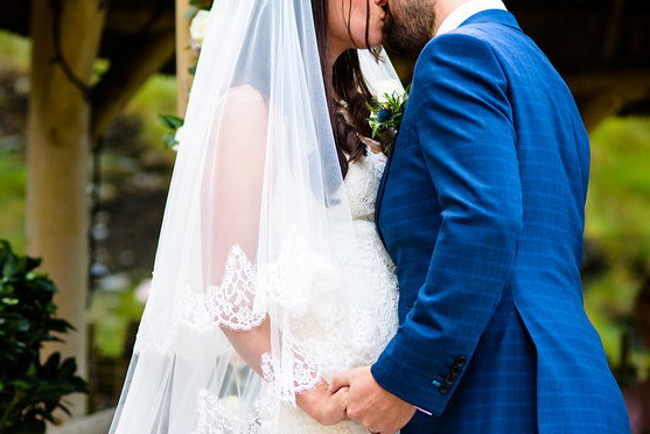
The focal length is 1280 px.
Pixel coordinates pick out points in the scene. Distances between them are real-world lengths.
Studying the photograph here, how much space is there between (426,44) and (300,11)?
28 cm

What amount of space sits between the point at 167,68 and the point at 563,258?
13.3 ft

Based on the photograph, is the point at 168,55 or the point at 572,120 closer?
the point at 572,120

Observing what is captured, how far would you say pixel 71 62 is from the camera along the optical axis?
15.9 feet

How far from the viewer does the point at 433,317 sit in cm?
217

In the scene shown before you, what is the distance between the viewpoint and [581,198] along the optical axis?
2476 millimetres

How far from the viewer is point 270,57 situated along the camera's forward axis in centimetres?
250

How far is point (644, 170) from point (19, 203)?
21.0 ft

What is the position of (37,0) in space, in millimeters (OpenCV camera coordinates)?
(-1098, -830, 4929)

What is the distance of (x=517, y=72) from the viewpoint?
2.33m

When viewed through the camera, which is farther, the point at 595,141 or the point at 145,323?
the point at 595,141

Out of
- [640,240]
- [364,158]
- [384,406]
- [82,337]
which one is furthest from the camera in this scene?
[640,240]

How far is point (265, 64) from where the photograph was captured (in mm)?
2503

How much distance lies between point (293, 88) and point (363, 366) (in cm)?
56

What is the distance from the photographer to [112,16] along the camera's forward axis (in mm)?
5459

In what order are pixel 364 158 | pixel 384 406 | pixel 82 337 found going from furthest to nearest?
1. pixel 82 337
2. pixel 364 158
3. pixel 384 406

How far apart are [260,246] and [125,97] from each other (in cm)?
323

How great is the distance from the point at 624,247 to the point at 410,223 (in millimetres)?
10850

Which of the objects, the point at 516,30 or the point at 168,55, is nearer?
the point at 516,30

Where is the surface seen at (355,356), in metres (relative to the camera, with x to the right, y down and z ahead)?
(0.06, 0.26, 2.35)

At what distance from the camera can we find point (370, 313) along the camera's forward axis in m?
2.37

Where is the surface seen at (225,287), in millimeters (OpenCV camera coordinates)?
(-183, 130, 2375)

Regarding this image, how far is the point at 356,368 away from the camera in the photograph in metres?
2.31
